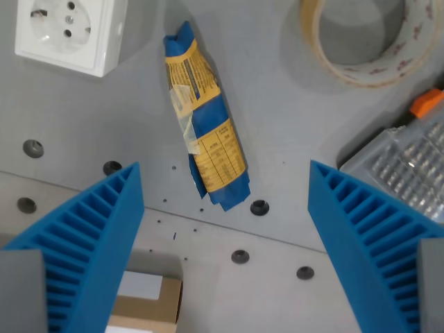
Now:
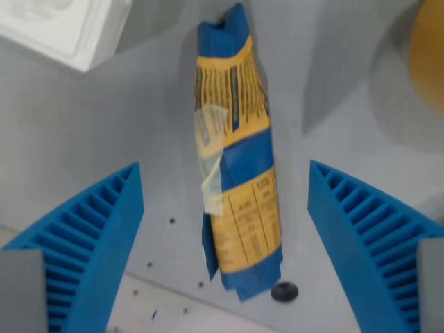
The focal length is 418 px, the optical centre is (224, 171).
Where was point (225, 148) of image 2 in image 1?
[193, 111]
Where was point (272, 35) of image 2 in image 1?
[212, 35]
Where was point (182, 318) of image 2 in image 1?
[193, 236]
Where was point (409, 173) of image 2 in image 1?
[323, 110]
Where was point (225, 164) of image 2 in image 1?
[195, 121]
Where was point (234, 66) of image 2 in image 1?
[186, 59]
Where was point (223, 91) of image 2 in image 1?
[183, 75]
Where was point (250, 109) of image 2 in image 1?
[204, 84]
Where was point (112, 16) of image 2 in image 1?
[111, 43]
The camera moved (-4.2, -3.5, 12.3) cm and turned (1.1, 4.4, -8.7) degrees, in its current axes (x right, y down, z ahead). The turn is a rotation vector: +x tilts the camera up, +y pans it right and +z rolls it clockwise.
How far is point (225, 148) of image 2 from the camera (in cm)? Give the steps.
Same point in image 1: (193, 111)
Lens distortion: small
Without the rotation = (193, 111) rotated by (-1.1, -4.4, 8.7) degrees = (170, 112)
Parallax in x = 170 - 225 = -55 px
Pixels from centre = 170 - 224 = -54 px
Depth = (focal length * move right - pixels from centre * move ahead) / parallax = (418 * (-4.2) - (-54) * 12.3) / (-55) = (-1755.6 - (-664.2)) / (-55) = -1091.4 / (-55) = 19.8 cm
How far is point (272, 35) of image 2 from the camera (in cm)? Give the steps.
Same point in image 1: (212, 35)
Lens distortion: small
Without the rotation = (212, 35) rotated by (-1.1, -4.4, 8.7) degrees = (200, 41)
Parallax in x = 200 - 272 = -72 px
Pixels from centre = 200 - 224 = -24 px
Depth = (focal length * move right - pixels from centre * move ahead) / parallax = (418 * (-4.2) - (-24) * 12.3) / (-72) = (-1755.6 - (-295.2)) / (-72) = -1460.4 / (-72) = 20.3 cm
